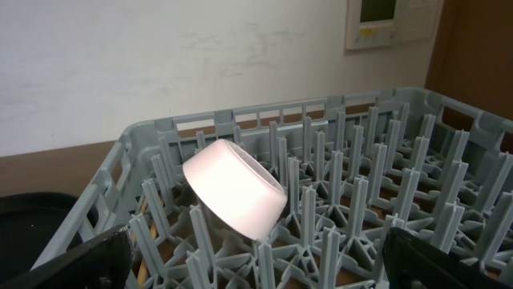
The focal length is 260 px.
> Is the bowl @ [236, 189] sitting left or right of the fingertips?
Looks like left.
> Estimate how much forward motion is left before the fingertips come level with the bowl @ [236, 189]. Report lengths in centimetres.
12.9 cm.
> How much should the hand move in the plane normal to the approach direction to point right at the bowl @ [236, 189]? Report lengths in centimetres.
Shift 1.7 cm left and 6.7 cm down.
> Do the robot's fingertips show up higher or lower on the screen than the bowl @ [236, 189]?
In the picture, the robot's fingertips appear lower than the bowl @ [236, 189].
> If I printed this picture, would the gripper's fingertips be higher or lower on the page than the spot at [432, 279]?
The gripper's fingertips are higher in the picture.
